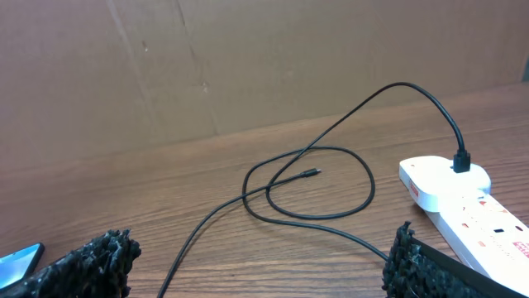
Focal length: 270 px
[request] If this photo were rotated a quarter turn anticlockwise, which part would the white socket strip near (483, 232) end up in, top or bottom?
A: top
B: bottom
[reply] A
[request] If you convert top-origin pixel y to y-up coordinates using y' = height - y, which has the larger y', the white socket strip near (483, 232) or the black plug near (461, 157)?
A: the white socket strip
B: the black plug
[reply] B
